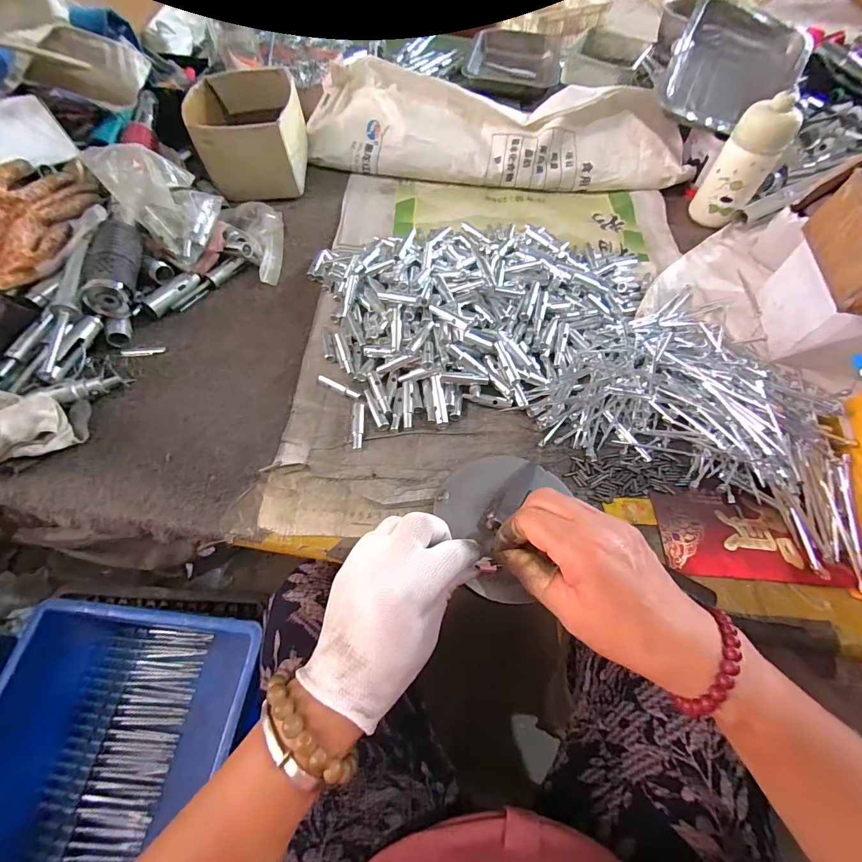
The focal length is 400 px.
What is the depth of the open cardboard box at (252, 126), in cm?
57.6
